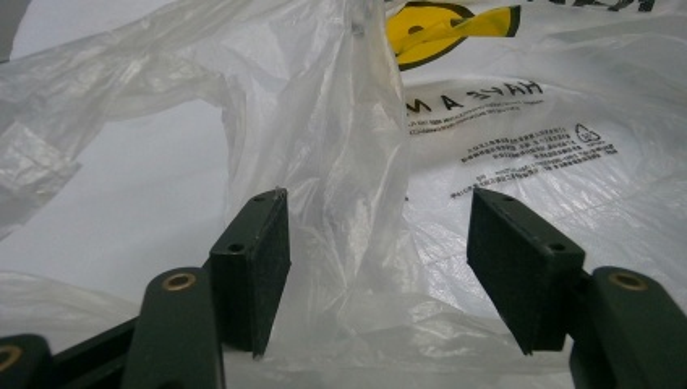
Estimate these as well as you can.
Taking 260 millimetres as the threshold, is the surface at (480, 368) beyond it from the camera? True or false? false
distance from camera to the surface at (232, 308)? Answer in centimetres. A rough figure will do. approx. 7 centimetres
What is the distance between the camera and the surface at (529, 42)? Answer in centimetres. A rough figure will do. approx. 22 centimetres
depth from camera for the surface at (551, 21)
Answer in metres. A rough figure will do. approx. 0.21 metres
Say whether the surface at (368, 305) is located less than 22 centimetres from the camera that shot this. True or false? true
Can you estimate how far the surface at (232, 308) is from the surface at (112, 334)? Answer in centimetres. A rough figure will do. approx. 2 centimetres
